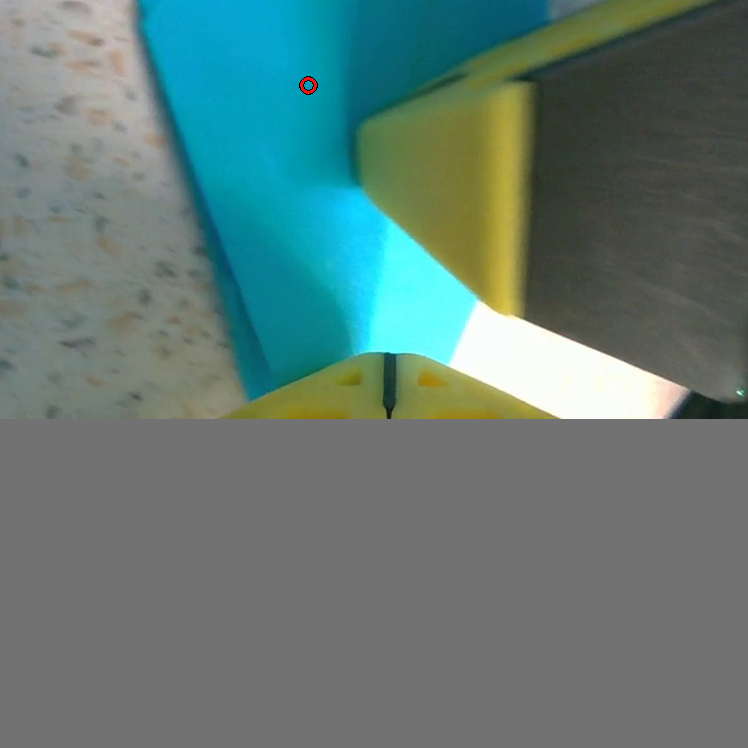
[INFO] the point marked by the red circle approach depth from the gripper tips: 1.7 cm
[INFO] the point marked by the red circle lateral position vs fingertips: Left 1.5 cm
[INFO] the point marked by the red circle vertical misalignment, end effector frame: Up 5.1 cm
